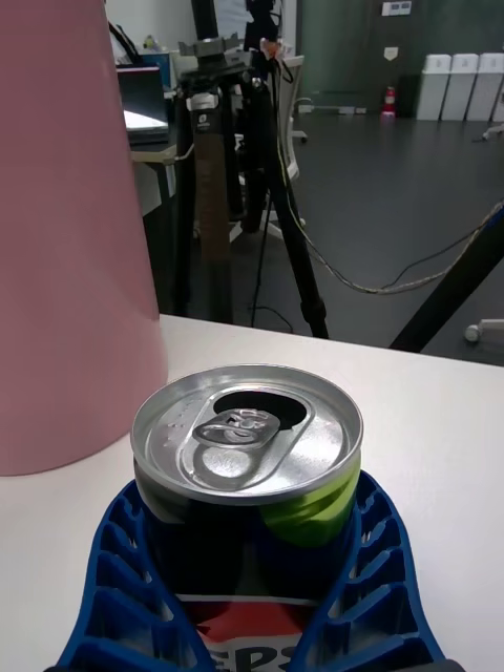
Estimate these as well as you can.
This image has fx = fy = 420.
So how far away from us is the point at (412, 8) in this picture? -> Approximately 515.4 centimeters.
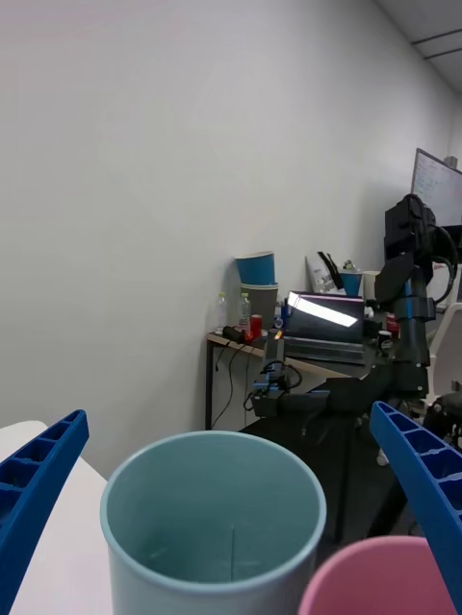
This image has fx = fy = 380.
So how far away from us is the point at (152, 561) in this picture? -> Approximately 33.8 centimeters.
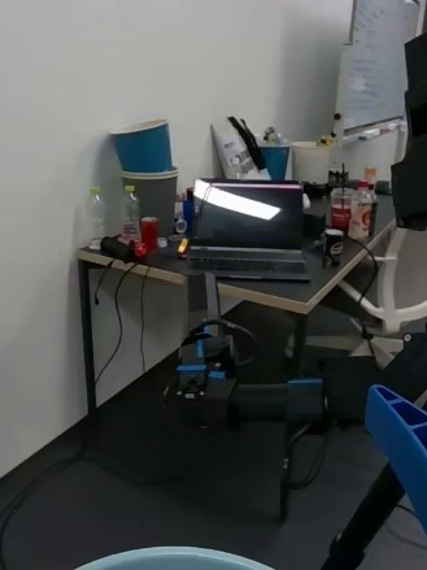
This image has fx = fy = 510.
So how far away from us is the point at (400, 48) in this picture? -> Approximately 371.7 centimeters.
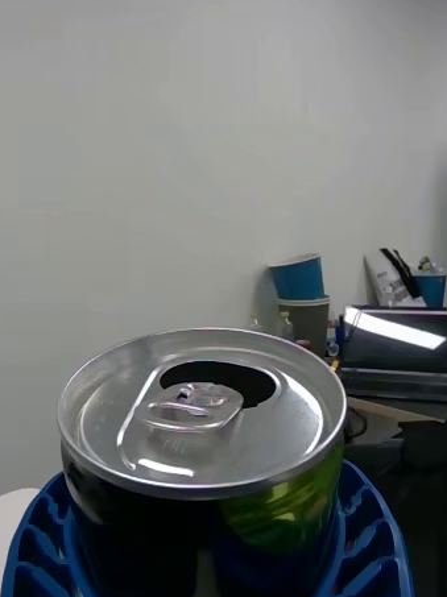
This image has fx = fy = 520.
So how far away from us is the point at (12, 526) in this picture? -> Approximately 75.3 centimeters.
